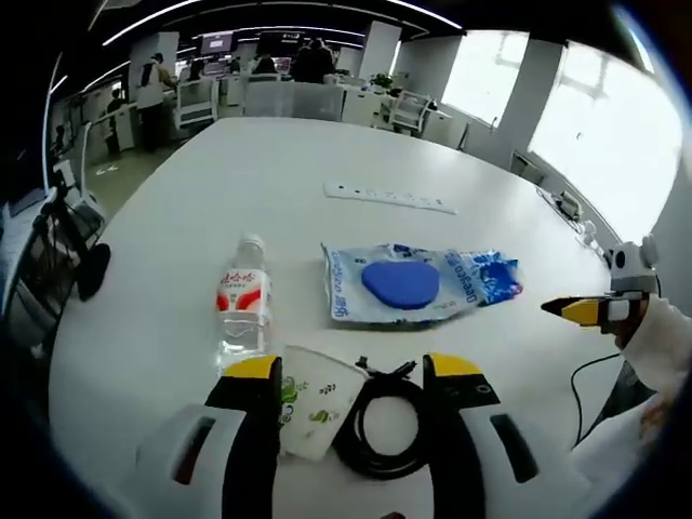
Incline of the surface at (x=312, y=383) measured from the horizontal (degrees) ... 9
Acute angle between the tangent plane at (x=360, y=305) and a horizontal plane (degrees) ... 9
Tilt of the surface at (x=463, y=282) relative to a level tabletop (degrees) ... 33
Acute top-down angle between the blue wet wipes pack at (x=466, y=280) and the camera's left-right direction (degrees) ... 7
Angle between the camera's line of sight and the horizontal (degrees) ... 46
